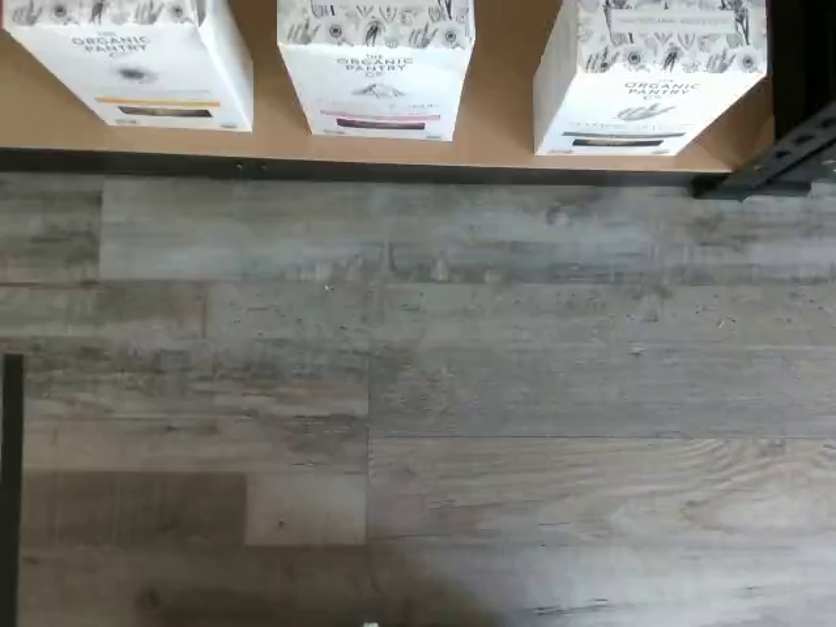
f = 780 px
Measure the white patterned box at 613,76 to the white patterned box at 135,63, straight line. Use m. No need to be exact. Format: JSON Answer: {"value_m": 0.32}
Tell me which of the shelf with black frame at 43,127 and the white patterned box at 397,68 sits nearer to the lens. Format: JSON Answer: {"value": "white patterned box"}
